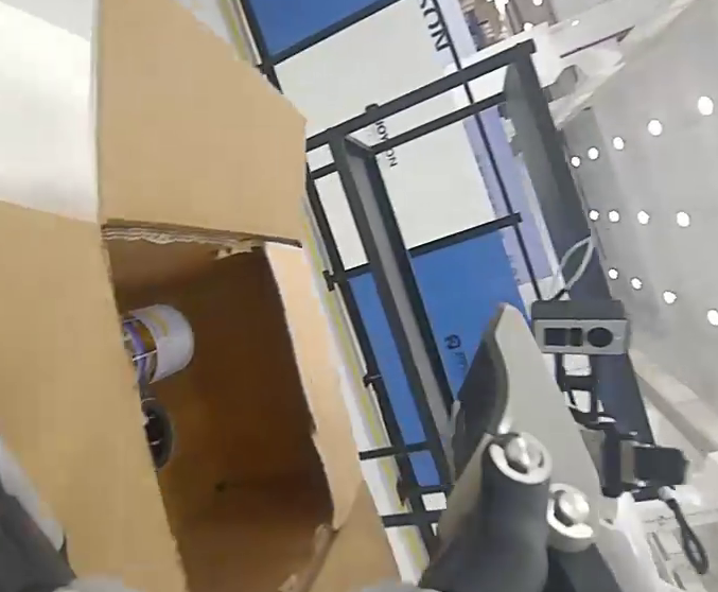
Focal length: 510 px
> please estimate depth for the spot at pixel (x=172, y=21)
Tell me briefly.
0.27 m, roughly.
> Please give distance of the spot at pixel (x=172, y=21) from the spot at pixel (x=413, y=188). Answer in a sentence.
My estimate is 2.87 m.
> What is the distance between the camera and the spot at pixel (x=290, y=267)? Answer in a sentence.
I'd say 0.43 m.
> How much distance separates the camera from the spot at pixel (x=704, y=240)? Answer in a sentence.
It's about 5.97 m away.
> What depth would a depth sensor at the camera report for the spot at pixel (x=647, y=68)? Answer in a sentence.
Its depth is about 5.68 m.
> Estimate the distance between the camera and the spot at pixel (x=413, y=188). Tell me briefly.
Looks like 3.07 m.
